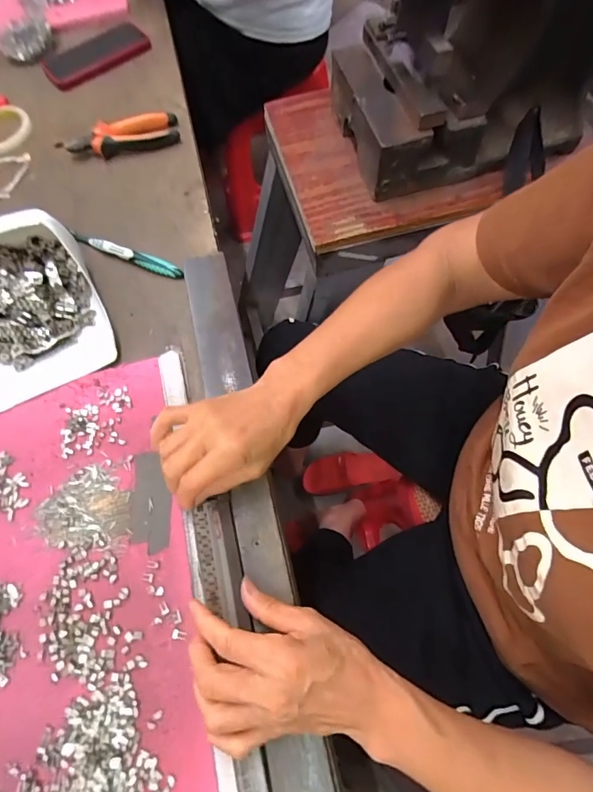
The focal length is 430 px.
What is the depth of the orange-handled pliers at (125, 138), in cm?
59.4
